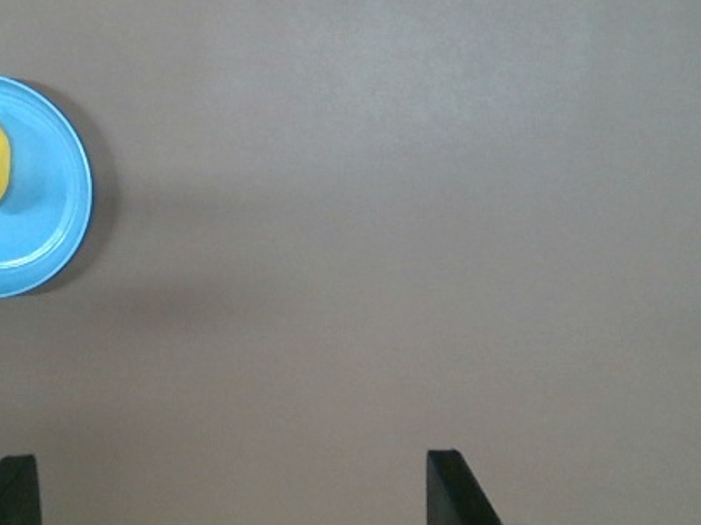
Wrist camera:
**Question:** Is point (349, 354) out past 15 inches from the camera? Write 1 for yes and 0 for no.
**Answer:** 1

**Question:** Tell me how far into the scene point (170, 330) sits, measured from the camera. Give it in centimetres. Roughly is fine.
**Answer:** 60 centimetres

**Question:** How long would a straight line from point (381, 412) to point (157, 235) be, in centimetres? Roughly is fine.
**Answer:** 27 centimetres

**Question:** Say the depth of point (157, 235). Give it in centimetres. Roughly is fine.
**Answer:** 58 centimetres

